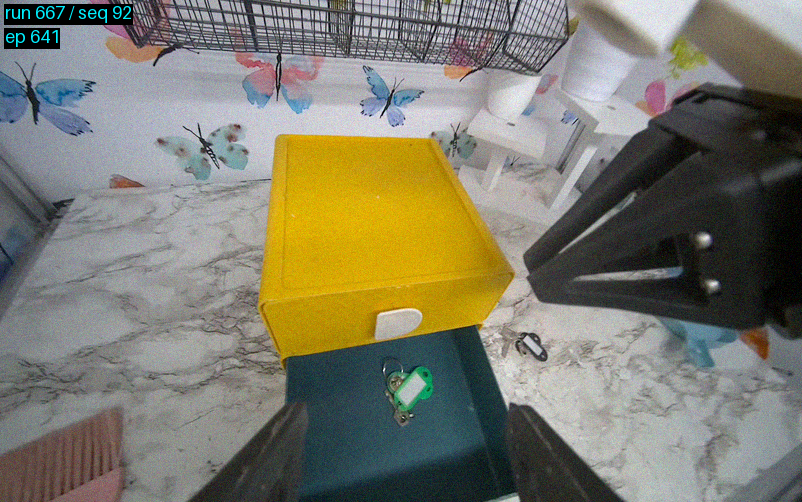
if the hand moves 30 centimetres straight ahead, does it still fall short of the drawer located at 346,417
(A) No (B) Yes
(A) No
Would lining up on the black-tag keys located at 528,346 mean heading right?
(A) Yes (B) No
(A) Yes
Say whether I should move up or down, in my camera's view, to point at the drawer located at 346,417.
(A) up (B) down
(B) down
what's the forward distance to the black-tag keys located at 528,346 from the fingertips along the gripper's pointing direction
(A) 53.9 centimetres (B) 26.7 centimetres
(B) 26.7 centimetres
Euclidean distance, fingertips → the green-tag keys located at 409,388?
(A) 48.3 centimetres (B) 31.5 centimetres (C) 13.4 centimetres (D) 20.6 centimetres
(D) 20.6 centimetres
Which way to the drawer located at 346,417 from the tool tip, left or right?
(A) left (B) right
(A) left
